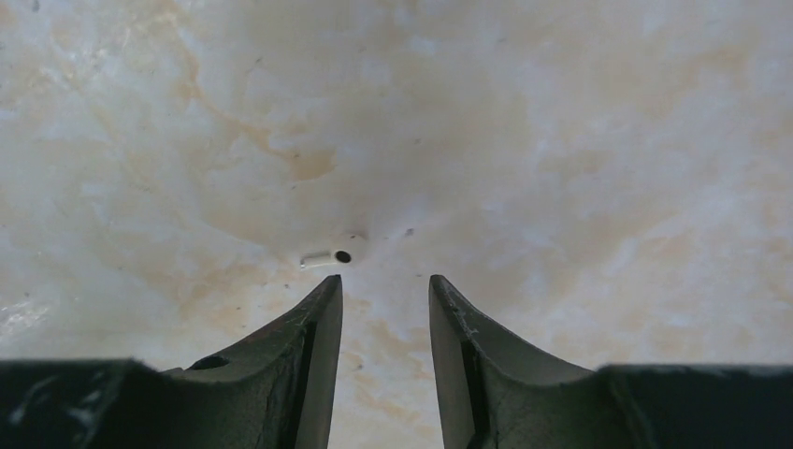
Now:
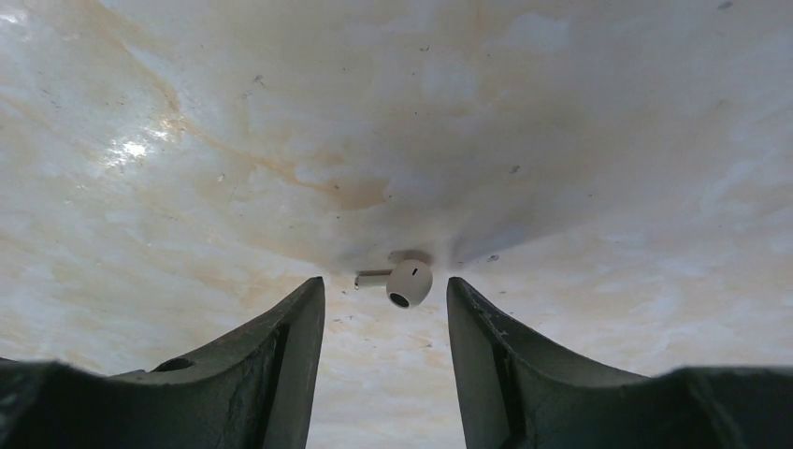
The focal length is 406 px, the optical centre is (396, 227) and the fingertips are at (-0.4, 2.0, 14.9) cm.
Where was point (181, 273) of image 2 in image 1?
[129, 266]
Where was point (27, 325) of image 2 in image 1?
out of view
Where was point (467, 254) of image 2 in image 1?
[390, 228]
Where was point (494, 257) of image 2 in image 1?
[410, 231]
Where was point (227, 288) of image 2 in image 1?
[171, 289]
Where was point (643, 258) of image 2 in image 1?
[512, 231]
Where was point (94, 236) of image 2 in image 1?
[53, 215]
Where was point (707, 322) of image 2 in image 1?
[569, 302]
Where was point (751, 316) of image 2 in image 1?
[593, 292]
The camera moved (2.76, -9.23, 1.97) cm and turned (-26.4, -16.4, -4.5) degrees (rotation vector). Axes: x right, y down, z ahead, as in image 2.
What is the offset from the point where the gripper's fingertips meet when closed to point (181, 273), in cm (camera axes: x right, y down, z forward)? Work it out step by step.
In image 1: (129, 266)
Lens distortion: small
Without the rotation = (129, 266) rotated by (26.4, 16.4, 4.5) degrees = (266, 62)
Parallax in y = 62 - 273 = -211 px
Pixels from centre = 62 - 227 = -165 px
Depth = (focal length · move down - pixels from centre · move ahead) / parallax = (406 · (-9.23) - (-165) · 1.97) / (-211) = (-3747.38 - (-325.05)) / (-211) = -3422.33 / (-211) = 16.2 cm
Right of the camera = (x - centre x) · depth / focal length = (181 - 396) · 16.2 / 406 = -8.6 cm
Down from the camera = (y - centre y) · depth / focal length = (273 - 227) · 16.2 / 406 = 1.8 cm
Offset = (right, down, depth) - fingertips = (-8.6, 1.8, 16.2) - (-0.4, 2.0, 14.9) = (-8.2, -0.2, 1.3) cm
Between the fingers? no
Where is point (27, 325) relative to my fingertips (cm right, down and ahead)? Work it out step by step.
In image 1: out of view, so can't triangulate
Estimated depth ≈ 21.1 cm
Right of the camera ≈ -19.5 cm
Down from the camera ≈ 5.2 cm
Offset = (right, down, depth) - fingertips = (-19.5, 5.2, 21.1) - (-0.4, 2.0, 14.9) = (-19.1, 3.2, 6.2) cm
Between the fingers? no
